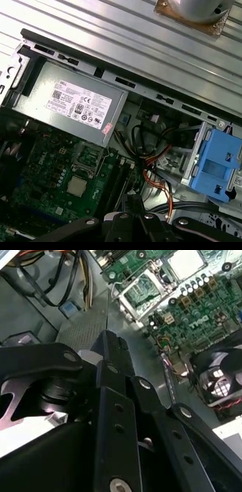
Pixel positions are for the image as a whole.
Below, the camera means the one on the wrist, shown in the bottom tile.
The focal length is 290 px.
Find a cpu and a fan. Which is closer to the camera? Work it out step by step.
Cpu: pixel (186, 261), depth ≈ 34.9 cm
Fan: pixel (232, 366), depth ≈ 31.3 cm
Compare the depths: 31.3 < 34.9
Closer: fan
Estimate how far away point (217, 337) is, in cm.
40.5
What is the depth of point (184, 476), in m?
0.076
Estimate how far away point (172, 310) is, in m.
0.391
